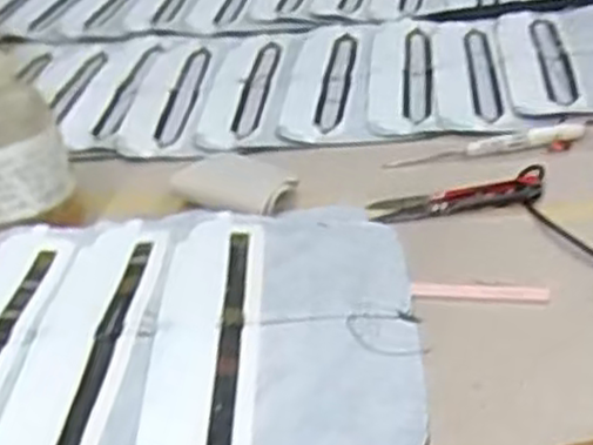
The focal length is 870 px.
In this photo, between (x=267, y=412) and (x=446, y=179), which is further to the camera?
(x=446, y=179)

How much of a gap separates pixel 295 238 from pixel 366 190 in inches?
2.75

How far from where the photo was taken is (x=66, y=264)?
0.499 metres

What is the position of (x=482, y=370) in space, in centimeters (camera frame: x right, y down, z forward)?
(8.8, 7.0, 40.6)

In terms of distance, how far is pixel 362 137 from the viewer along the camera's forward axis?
0.607 m

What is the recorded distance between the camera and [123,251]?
508 millimetres

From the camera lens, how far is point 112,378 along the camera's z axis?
0.425 metres

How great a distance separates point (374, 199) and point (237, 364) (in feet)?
0.541

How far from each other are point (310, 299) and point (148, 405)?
102 millimetres

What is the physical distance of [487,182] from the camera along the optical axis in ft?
1.716

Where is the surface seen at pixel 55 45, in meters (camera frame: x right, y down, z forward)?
(-0.228, -0.168, 0.848)

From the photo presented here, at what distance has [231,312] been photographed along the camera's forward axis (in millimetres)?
452

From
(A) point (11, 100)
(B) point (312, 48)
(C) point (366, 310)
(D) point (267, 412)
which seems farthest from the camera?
(B) point (312, 48)

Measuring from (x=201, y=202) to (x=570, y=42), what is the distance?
1.045 ft

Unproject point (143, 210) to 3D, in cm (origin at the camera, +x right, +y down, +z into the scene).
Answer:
(-9.9, -0.8, 57.6)

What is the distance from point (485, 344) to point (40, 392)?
217 millimetres

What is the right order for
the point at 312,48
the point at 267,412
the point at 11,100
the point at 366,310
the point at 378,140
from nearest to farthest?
the point at 267,412 → the point at 366,310 → the point at 11,100 → the point at 378,140 → the point at 312,48

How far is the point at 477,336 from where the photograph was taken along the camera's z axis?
42.8 cm

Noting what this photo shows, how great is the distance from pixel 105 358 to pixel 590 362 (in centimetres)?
23.6

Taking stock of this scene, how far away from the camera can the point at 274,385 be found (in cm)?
41.3

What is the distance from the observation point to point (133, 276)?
0.491 m

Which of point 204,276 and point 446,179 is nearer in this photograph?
point 204,276
